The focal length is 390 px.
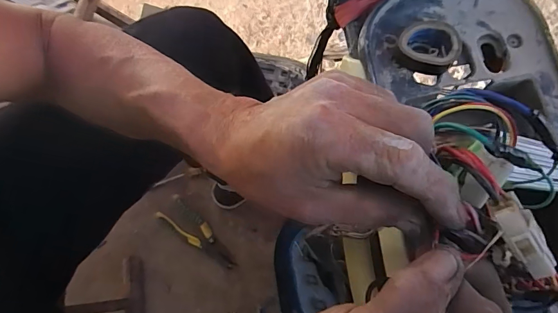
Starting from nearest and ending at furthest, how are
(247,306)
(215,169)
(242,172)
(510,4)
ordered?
(242,172), (215,169), (510,4), (247,306)

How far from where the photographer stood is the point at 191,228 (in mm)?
827

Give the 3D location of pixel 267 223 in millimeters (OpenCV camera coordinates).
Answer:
(-26, 144, 830)

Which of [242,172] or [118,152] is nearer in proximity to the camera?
[242,172]

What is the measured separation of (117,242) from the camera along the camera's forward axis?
2.803 feet

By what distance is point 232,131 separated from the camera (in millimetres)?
235

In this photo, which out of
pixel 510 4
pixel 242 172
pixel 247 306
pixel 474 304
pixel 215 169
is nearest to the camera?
pixel 474 304

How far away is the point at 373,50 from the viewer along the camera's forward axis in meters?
0.315

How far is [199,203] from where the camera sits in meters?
0.862

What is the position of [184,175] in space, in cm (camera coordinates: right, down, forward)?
(-21.3, 4.3, 86.8)

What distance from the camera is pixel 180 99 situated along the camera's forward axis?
0.883 ft

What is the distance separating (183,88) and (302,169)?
0.125 metres

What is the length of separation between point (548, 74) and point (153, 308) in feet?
2.536

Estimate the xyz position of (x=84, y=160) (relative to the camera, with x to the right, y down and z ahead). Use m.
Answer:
(-0.259, 0.006, 0.516)

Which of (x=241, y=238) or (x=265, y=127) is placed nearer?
(x=265, y=127)

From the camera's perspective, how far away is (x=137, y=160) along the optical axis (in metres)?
0.544

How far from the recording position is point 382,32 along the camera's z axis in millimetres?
323

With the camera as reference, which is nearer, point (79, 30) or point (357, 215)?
point (357, 215)

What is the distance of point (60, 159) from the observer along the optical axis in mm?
504

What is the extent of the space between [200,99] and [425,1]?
8.34 inches

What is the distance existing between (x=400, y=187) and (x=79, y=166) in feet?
1.516

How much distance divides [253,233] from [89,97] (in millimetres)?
565

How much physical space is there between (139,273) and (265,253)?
0.884 feet
